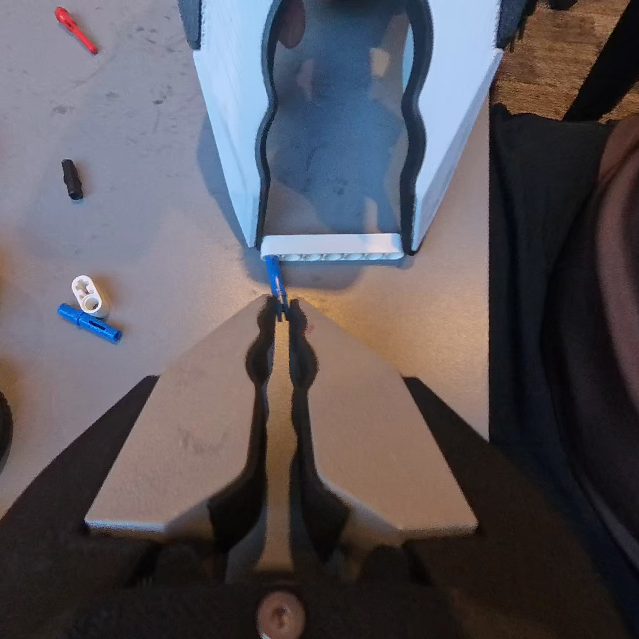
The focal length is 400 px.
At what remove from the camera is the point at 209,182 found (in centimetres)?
16.7

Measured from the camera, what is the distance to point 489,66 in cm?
12.5

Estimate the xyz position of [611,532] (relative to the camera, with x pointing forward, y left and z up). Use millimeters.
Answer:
(229, -158, -118)

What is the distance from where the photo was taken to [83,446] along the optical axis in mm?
72

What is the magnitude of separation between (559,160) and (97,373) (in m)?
0.309

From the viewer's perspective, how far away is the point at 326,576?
0.130 metres

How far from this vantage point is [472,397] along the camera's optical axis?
6.00 inches

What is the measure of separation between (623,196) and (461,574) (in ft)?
0.825

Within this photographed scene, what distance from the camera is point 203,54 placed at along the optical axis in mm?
122

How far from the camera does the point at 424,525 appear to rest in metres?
0.065

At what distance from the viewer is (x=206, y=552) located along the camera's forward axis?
6.8cm

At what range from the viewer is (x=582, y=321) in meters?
0.237

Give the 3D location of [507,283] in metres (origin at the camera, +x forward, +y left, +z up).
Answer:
(0.269, -0.118, 0.022)

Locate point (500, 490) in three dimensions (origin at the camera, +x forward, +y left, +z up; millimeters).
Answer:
(71, -31, -30)

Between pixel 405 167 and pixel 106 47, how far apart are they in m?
0.148
